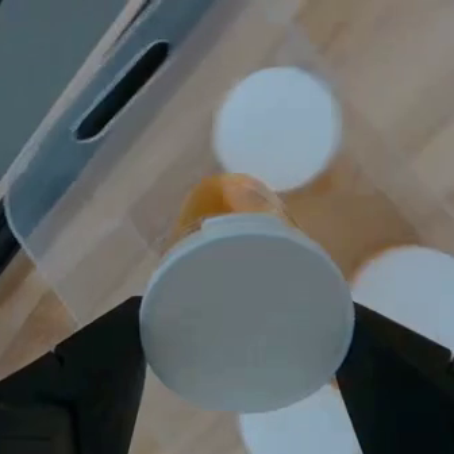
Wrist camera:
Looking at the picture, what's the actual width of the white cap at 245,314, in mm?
42

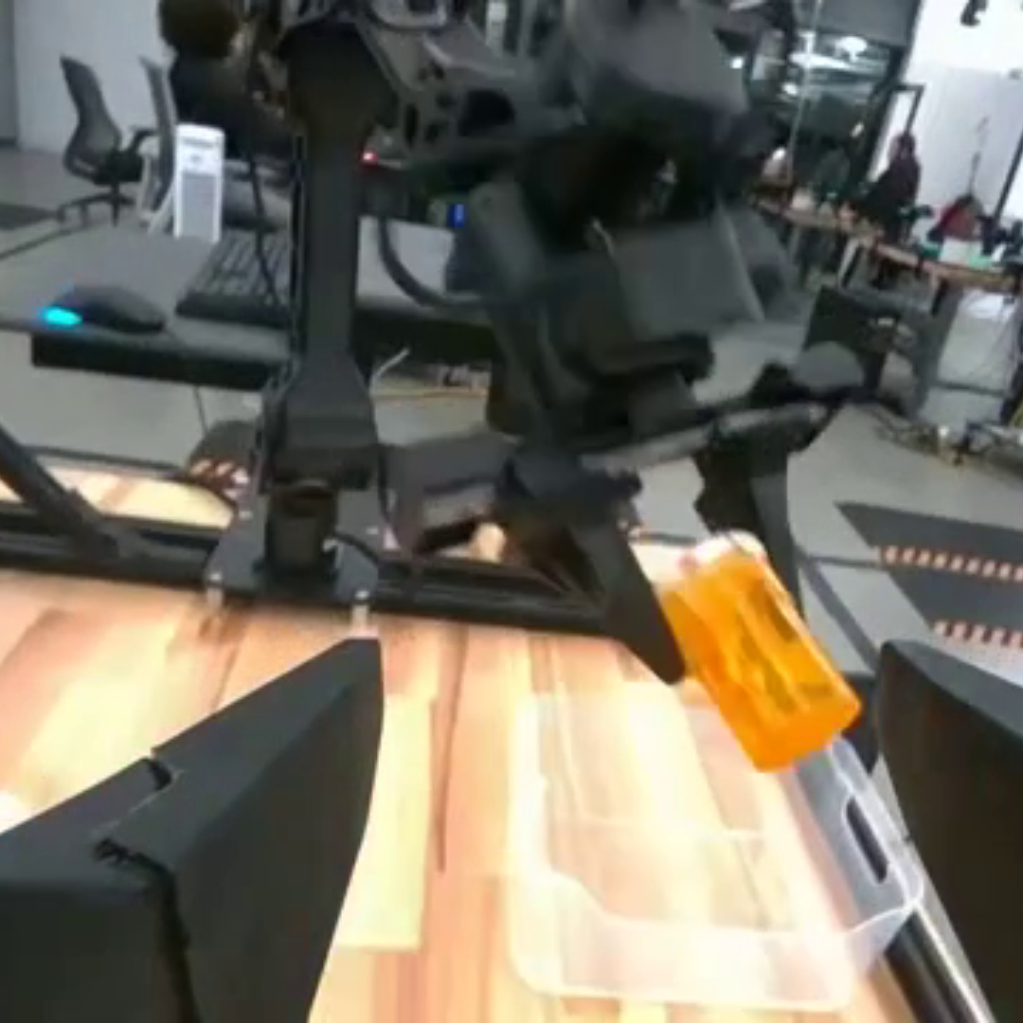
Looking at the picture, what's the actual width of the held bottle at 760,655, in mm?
37

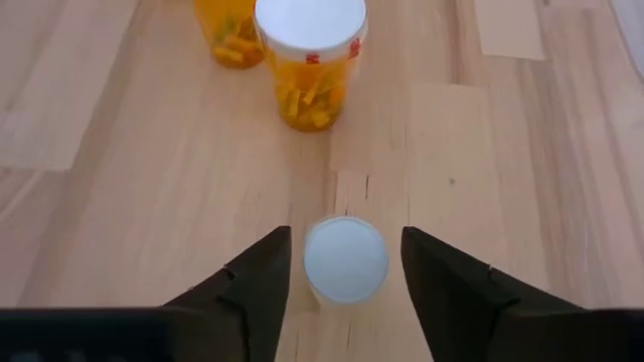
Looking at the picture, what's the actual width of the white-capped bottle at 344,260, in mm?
26

